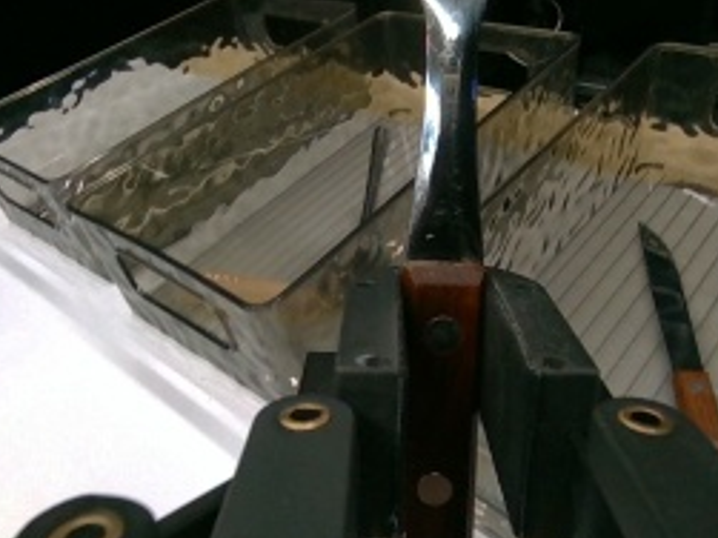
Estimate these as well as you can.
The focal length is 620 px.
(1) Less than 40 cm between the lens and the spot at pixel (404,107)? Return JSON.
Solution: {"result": false}
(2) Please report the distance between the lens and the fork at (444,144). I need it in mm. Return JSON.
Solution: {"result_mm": 79}
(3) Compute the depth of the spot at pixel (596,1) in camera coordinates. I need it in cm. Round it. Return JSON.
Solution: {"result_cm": 160}
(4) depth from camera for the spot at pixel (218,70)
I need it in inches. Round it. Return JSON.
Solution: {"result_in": 22}
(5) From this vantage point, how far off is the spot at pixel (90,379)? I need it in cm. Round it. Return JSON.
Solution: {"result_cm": 33}
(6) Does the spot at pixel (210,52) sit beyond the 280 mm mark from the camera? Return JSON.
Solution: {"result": true}
